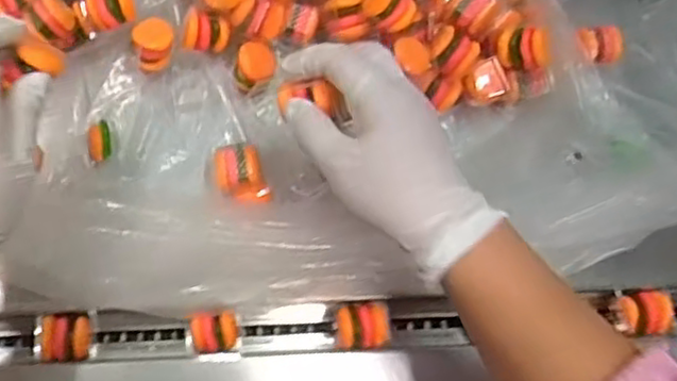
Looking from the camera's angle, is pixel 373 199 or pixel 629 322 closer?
pixel 373 199

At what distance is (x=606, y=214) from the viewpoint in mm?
535

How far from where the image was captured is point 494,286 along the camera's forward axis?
0.393 metres

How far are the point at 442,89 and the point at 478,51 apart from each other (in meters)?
0.036

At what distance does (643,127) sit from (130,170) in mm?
349

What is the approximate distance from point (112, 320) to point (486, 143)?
0.301 metres

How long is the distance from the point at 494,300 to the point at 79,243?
253 millimetres

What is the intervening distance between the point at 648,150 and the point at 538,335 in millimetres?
203

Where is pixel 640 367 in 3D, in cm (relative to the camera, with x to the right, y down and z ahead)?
(14.2, 8.7, 38.4)

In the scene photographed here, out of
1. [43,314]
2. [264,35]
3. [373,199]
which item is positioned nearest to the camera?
[373,199]

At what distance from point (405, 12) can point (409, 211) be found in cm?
17.3

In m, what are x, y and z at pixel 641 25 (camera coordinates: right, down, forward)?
(0.220, -0.123, 0.605)

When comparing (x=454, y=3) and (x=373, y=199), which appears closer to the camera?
(x=373, y=199)

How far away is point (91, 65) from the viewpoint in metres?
0.519

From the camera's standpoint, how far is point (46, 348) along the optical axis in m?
0.451

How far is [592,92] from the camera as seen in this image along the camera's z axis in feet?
1.800

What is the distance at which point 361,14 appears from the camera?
518 millimetres

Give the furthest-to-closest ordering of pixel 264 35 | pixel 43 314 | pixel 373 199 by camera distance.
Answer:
pixel 264 35 → pixel 43 314 → pixel 373 199

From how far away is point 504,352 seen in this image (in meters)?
0.402

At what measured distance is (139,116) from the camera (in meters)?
0.513

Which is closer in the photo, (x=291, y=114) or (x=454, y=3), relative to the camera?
(x=291, y=114)

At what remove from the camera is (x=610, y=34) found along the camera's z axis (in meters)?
0.578

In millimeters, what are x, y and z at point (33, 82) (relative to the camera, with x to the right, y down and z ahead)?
(-166, -59, 373)
